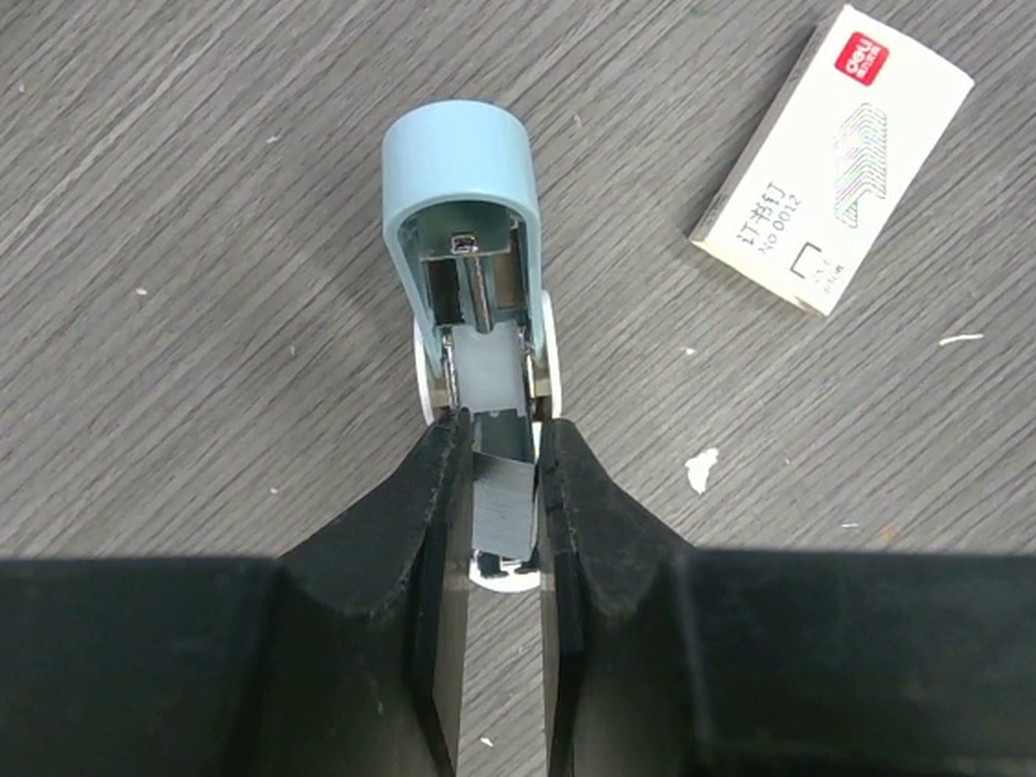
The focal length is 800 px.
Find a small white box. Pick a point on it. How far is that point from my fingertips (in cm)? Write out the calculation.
Where the fingertips would meet: at (501, 435), depth ≈ 14.9 cm
Small white box: at (869, 96), depth ≈ 15.4 cm
Ahead = object depth - fingertip depth = 15.4 - 14.9 = 0.5 cm
Right of the fingertips ≈ 7.2 cm
Down from the fingertips ≈ -6.5 cm
Distance = √(ahead² + right² + down²) = √(0.5² + 7.2² + (-6.5)²) = 9.7 cm
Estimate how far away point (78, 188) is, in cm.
17.1
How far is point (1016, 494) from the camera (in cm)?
18.2
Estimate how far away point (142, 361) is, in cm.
17.6
